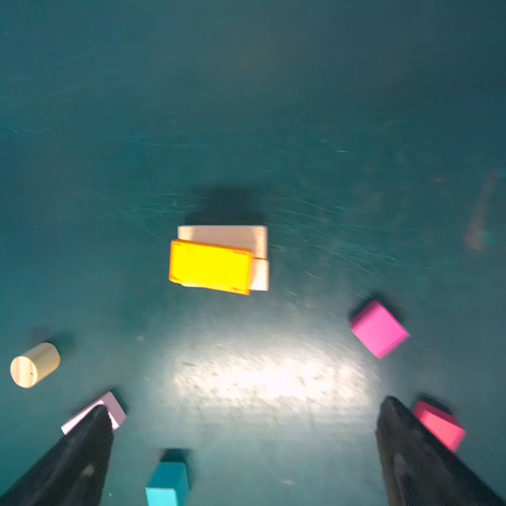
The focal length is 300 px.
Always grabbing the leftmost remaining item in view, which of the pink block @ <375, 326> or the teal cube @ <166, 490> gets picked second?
the pink block
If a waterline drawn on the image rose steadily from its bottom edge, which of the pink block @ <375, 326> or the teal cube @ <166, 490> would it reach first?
the teal cube
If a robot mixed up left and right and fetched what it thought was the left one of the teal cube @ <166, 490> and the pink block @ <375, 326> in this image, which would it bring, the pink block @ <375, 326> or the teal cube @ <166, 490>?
the pink block
